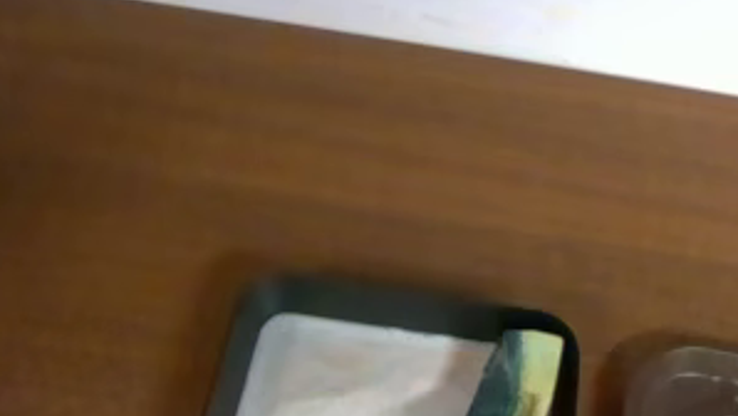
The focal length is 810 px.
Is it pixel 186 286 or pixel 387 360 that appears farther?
pixel 186 286

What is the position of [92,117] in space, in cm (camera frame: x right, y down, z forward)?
(-18.1, -5.8, 56.7)

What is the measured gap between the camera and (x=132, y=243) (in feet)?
1.67

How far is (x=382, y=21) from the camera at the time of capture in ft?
1.96

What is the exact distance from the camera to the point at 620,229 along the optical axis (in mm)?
510

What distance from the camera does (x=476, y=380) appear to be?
0.45 meters

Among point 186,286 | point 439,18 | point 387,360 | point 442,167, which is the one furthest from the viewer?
point 439,18

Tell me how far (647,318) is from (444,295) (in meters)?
0.12

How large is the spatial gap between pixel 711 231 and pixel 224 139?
1.077 ft

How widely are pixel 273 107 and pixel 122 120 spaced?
99 mm

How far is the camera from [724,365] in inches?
17.50

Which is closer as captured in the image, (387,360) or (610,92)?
(387,360)

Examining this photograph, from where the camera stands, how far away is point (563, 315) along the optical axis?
475 millimetres

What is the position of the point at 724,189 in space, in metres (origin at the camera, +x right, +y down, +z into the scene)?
(0.242, -0.013, 0.527)

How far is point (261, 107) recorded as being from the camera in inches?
22.46

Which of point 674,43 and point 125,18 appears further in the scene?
point 125,18

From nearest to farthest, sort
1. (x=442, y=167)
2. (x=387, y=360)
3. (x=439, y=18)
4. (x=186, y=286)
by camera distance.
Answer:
(x=387, y=360)
(x=186, y=286)
(x=442, y=167)
(x=439, y=18)

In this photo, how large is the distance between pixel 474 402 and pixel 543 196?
0.17 meters

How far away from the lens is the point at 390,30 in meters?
0.60

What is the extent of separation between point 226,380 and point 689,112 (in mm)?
369

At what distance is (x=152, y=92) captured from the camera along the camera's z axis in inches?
22.83

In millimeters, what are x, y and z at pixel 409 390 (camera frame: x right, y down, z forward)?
(23, 102, 445)

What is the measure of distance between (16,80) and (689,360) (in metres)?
0.48
